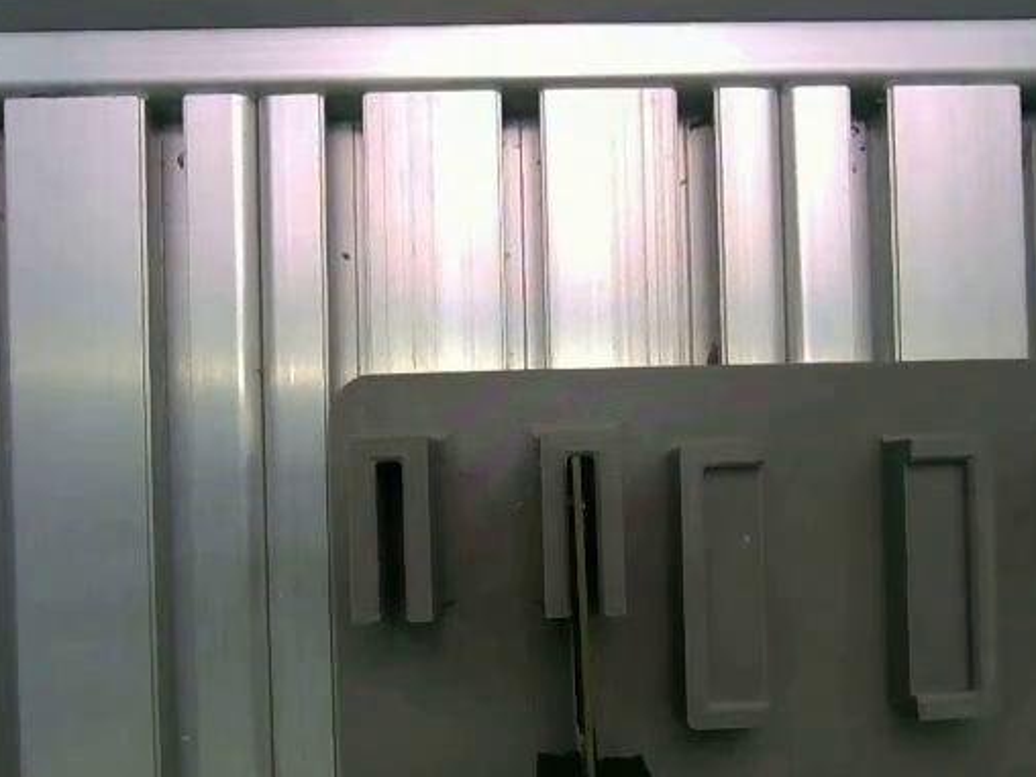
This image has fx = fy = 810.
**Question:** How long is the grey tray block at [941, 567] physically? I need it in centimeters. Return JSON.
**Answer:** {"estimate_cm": 5.8}

